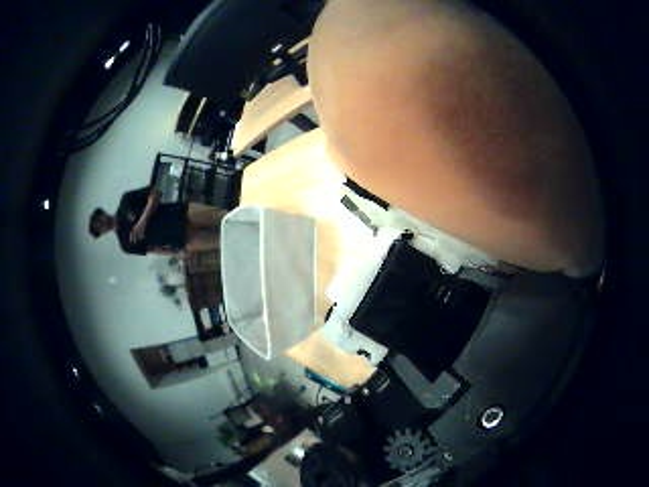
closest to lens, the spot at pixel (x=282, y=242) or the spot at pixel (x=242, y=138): the spot at pixel (x=282, y=242)
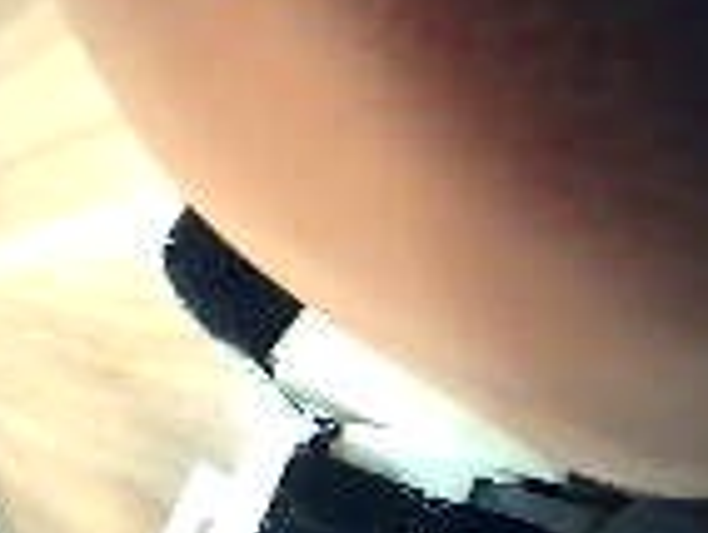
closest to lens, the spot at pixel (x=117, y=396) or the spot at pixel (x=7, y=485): the spot at pixel (x=117, y=396)
